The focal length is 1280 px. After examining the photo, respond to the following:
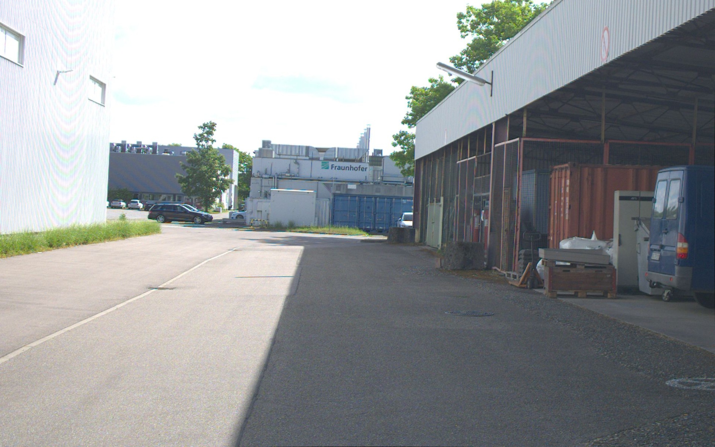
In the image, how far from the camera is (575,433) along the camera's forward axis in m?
8.93

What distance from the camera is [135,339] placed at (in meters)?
14.6

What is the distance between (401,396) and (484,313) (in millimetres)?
8735

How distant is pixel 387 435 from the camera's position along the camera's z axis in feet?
28.7

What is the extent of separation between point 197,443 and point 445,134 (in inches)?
1677

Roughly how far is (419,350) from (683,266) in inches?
286

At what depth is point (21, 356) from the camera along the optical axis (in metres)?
12.8

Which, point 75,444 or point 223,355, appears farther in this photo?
point 223,355

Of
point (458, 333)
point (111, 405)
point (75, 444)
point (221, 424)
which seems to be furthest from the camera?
point (458, 333)

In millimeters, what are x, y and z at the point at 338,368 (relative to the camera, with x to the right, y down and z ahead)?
(-157, 1425, 12224)

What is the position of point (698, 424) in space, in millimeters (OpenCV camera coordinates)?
(2559, 1517, 9504)

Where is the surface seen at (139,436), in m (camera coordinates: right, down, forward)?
(-1.44, 1.44, 8.51)

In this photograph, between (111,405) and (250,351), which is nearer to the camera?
(111,405)

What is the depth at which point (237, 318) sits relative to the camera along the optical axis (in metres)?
17.3

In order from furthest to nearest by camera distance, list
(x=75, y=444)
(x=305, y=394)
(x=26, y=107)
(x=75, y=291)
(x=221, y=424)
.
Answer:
(x=26, y=107)
(x=75, y=291)
(x=305, y=394)
(x=221, y=424)
(x=75, y=444)

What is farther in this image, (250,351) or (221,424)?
(250,351)

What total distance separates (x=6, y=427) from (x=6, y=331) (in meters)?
6.33

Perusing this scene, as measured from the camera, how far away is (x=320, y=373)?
1190 cm

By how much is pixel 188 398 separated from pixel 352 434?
202 cm

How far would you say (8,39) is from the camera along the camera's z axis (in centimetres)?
3871

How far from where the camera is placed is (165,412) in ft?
31.2

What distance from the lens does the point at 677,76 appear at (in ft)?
106

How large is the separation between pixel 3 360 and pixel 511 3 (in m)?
55.8
